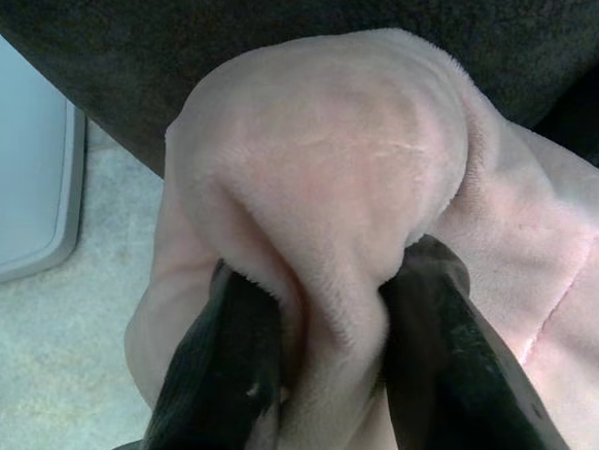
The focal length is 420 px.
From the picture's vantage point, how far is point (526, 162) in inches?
3.76

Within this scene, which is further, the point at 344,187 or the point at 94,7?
the point at 94,7

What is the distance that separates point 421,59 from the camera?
77mm

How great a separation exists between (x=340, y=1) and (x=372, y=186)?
0.057m

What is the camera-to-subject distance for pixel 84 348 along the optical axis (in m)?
0.357

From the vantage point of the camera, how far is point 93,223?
386 mm

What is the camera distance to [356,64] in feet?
0.231

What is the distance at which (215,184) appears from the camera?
6.1 cm

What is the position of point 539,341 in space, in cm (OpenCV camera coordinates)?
(5.7, 2.8, 9.9)

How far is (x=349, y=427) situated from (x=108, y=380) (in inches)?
13.30

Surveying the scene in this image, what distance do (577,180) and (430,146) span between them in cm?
5.8

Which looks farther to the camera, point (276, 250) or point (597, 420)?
point (597, 420)

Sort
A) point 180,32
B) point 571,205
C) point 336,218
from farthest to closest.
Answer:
1. point 180,32
2. point 571,205
3. point 336,218

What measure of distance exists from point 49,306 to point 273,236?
0.377m

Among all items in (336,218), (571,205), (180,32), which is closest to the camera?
(336,218)

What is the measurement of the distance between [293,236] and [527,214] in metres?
0.063

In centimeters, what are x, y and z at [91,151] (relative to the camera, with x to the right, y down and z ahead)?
(-20.2, -7.1, 40.5)

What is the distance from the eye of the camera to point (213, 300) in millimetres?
61

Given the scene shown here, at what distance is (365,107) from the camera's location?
6.4 cm

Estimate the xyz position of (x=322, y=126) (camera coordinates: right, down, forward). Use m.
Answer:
(0.003, -0.015, 0.062)

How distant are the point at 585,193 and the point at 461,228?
32 millimetres

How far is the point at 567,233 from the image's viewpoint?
9.6 cm

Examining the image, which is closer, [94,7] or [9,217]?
[94,7]
